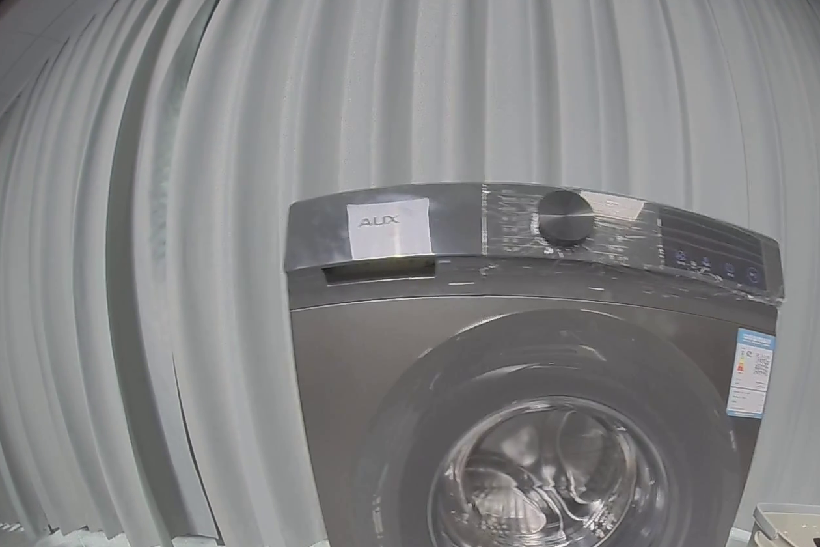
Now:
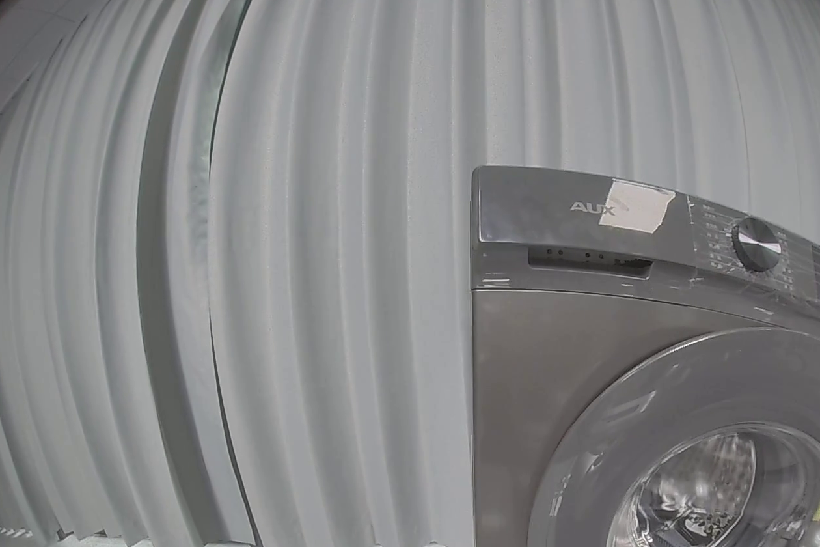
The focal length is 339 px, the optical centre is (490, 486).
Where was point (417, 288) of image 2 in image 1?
hidden
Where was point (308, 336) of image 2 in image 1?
[251, 345]
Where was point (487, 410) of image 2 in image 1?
[311, 411]
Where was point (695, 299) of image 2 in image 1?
[490, 287]
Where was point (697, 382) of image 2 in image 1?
[493, 370]
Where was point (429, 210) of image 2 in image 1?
hidden
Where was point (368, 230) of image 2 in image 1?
hidden
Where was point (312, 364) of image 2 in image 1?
[256, 371]
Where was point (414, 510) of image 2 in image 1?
hidden
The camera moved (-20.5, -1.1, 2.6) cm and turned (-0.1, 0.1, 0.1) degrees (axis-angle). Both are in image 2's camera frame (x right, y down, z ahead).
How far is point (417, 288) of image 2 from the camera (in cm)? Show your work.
Same point in image 1: hidden, so can't triangulate
Estimated depth ≈ 75.5 cm
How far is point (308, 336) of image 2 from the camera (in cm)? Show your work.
Same point in image 1: (251, 345)
Lens distortion: too large to triangulate
Estimated depth ≈ 75.8 cm
